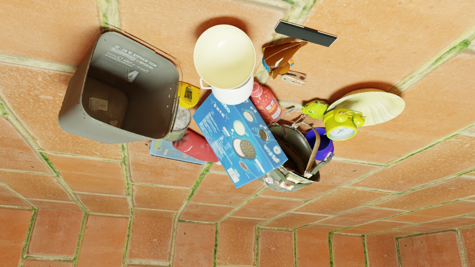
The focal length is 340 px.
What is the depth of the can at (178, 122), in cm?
93.8
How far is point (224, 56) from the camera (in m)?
0.63
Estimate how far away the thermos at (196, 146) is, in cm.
114.9
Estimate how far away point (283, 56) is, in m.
0.66
